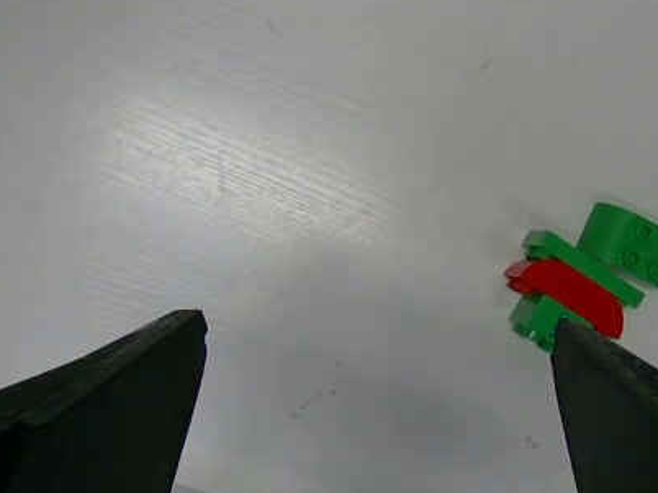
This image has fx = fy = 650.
Q1. How far in front of the end effector tip, along its axis, is the green lego at (617,236)?
A1. about 14.8 centimeters

Q2. Please say if the green lego at (617,236) is on the left or right of the tool.
A2. right

